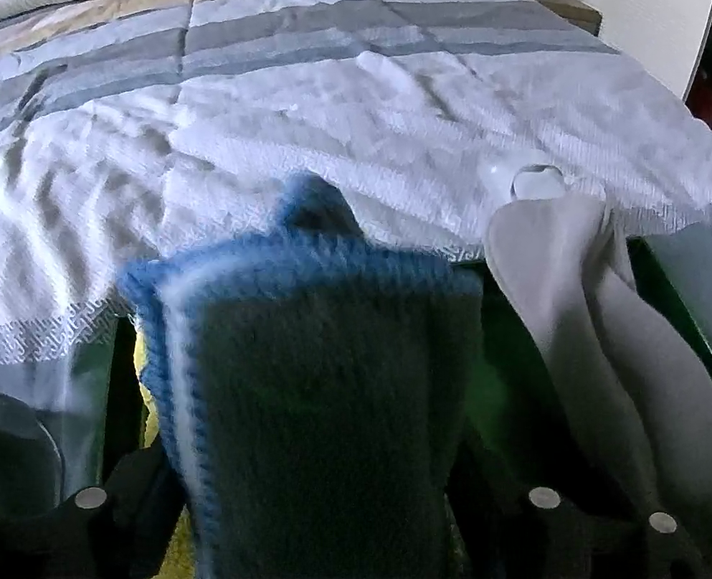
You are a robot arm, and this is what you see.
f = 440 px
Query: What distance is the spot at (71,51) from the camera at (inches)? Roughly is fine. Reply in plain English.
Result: The estimated depth of the spot at (71,51) from the camera is 22 in.
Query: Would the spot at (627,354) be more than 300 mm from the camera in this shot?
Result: no
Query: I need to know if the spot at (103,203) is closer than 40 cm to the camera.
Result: yes
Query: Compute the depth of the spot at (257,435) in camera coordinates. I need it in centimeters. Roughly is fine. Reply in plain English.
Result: The spot at (257,435) sits 7 cm from the camera.
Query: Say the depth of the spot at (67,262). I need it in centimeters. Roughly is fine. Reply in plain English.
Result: The spot at (67,262) is at a depth of 24 cm.
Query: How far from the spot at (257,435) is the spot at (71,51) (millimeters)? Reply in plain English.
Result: The spot at (71,51) and the spot at (257,435) are 816 mm apart.
